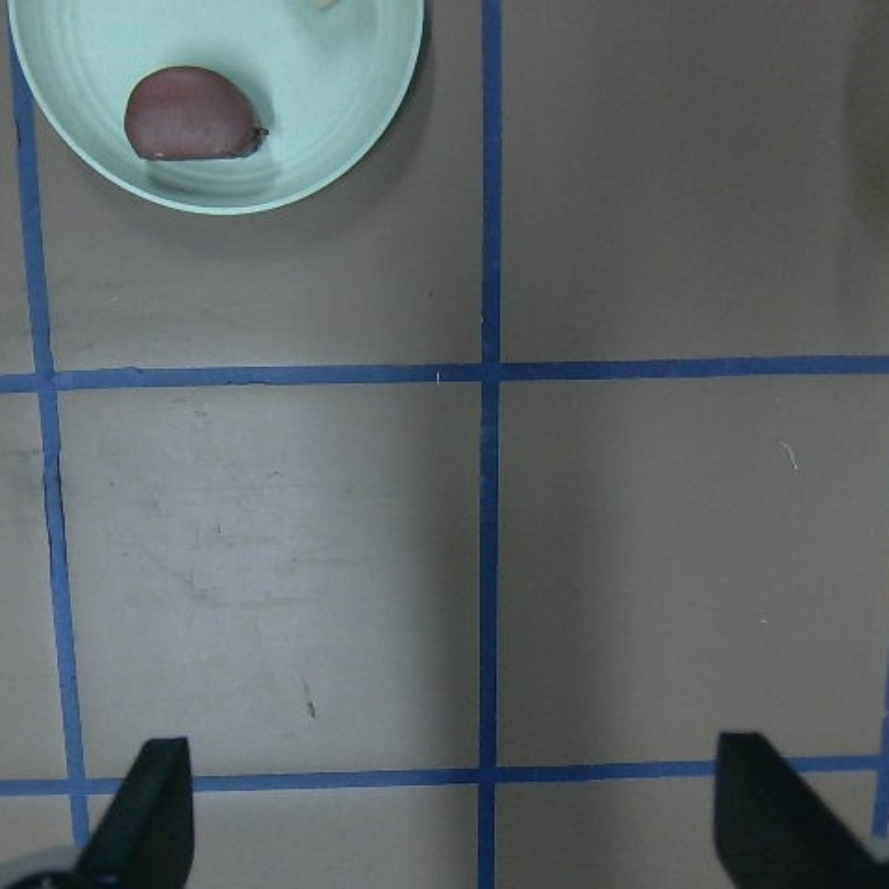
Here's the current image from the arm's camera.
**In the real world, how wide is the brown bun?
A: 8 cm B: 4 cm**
B

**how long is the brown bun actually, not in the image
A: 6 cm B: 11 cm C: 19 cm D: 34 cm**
A

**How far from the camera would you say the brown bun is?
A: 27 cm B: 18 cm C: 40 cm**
C

